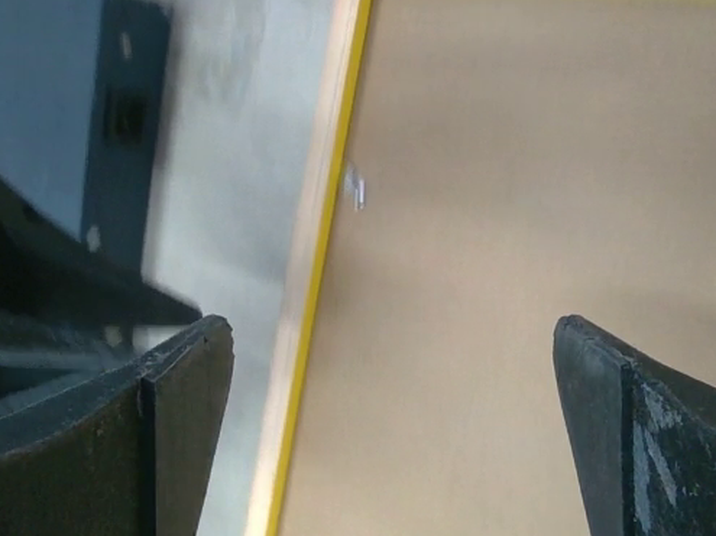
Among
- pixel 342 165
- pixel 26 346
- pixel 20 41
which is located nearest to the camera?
pixel 26 346

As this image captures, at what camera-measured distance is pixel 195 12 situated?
0.361m

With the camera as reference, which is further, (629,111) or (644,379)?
(629,111)

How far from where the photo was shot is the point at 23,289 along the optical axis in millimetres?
256

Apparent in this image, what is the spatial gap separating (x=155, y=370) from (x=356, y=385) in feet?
0.623

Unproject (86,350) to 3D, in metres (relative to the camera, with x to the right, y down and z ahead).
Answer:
(-0.102, 0.031, 0.242)

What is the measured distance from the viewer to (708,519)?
0.074 metres

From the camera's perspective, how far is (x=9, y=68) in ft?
1.383

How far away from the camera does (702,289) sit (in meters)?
0.197

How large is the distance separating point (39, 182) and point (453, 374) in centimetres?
29.3

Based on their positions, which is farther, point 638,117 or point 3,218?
point 3,218

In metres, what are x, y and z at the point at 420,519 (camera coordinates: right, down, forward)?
(0.027, 0.109, 0.270)

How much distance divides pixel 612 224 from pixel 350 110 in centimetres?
13.3

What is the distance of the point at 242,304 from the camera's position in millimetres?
349

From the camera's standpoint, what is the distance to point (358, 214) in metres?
0.288

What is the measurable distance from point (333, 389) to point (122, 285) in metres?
0.106

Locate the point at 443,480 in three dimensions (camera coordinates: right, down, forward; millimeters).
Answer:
(36, 89, 262)

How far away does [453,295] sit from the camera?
256mm

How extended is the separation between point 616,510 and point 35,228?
0.228m

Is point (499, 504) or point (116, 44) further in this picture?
point (116, 44)

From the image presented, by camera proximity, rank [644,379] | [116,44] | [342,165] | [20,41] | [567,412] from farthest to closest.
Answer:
[20,41]
[116,44]
[342,165]
[567,412]
[644,379]

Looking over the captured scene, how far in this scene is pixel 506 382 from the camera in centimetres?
24.2
